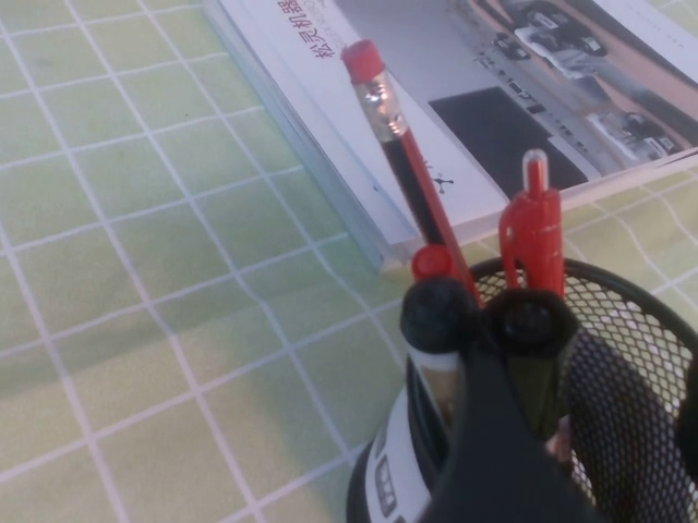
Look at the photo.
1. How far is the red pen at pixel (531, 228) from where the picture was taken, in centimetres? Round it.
17 centimetres
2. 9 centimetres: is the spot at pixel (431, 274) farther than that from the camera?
Yes
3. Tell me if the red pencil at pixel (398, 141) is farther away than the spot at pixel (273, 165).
No
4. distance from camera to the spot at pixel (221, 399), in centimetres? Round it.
25 centimetres
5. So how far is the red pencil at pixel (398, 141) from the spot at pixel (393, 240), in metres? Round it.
0.15 metres
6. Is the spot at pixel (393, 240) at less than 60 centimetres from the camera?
Yes
